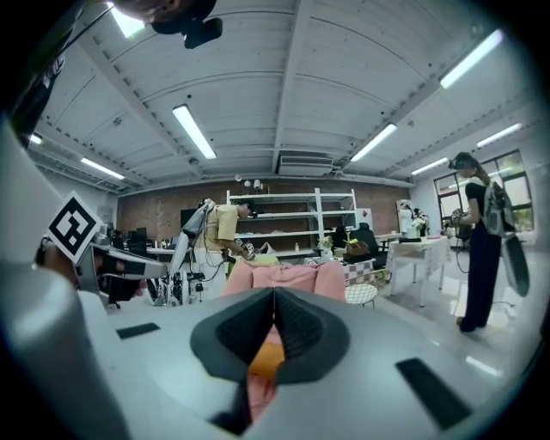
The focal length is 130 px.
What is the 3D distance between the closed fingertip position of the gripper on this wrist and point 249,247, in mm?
1260

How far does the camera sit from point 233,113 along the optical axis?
5.098 ft

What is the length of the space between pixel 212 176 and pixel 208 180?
0.137 meters

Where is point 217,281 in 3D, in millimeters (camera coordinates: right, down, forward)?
(-536, 577, 1049)

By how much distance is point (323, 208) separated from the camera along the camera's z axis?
3.227 m

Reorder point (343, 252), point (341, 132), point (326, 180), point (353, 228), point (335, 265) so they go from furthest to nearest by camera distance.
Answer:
point (326, 180)
point (353, 228)
point (341, 132)
point (343, 252)
point (335, 265)

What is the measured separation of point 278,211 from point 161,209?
3205 millimetres

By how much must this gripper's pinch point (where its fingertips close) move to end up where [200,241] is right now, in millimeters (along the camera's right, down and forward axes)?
(-689, 159, 970)

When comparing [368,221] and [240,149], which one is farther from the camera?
[368,221]

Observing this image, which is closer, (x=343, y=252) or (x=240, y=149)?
(x=343, y=252)

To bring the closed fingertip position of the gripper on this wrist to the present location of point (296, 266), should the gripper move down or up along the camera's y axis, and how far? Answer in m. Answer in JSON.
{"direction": "down", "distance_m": 0.224}

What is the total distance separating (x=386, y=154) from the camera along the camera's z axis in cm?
256.2

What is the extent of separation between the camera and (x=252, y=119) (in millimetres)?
1741

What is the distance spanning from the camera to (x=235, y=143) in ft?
7.510

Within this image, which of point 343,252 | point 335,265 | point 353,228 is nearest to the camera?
point 335,265

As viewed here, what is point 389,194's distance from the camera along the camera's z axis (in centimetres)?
361.6

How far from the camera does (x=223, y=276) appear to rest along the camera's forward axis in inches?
42.16

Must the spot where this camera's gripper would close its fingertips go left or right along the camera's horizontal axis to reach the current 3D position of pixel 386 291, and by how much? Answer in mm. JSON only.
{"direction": "right", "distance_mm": 1650}

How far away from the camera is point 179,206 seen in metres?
2.919

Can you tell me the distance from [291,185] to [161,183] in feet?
11.940

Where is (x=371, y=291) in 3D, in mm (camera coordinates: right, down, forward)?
(789, 617, 853)

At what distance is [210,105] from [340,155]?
2.788 metres

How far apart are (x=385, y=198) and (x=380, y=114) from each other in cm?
306.1

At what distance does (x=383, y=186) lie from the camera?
3.621 metres

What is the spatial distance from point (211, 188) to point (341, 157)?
3322mm

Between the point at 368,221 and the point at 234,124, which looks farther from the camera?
the point at 368,221

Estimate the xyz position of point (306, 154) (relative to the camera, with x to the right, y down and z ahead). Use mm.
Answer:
(631, -1369, 2595)
